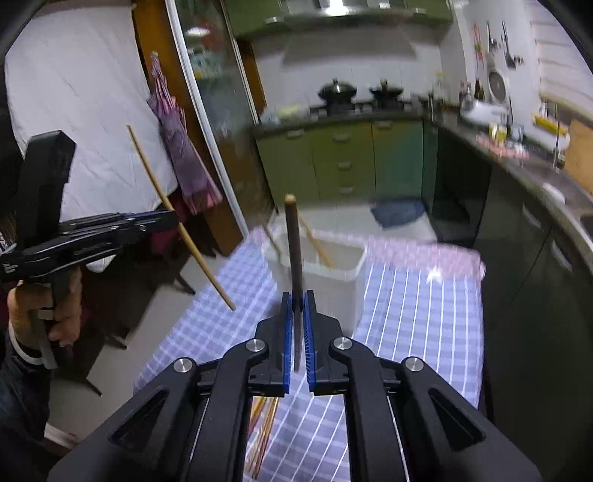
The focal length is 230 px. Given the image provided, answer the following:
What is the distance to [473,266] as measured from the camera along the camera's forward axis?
396 mm

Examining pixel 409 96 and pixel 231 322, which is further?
pixel 409 96

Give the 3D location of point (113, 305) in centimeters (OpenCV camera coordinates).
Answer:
(-140.1, 49.2, 130.3)

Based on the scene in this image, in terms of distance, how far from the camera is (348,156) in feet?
5.336

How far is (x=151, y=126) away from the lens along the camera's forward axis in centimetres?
100.1

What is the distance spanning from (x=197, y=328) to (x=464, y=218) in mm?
1267

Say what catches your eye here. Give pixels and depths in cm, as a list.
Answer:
- chair (120, 334): 126.9 cm
- purple checked cloth (420, 308): 36.4 cm

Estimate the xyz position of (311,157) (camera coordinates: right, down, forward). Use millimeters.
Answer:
(114, -637, 1680)

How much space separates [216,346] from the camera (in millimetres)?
389

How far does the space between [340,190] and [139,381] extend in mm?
1808

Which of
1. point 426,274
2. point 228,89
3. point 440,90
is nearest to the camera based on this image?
point 426,274

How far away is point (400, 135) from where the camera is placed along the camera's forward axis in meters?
1.434

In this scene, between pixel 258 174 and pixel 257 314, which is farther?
pixel 258 174

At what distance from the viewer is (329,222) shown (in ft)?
6.146

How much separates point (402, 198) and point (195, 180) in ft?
5.245

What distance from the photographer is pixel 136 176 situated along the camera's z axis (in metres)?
0.935

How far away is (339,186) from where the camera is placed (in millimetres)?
1818

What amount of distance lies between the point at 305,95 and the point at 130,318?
95.41 inches
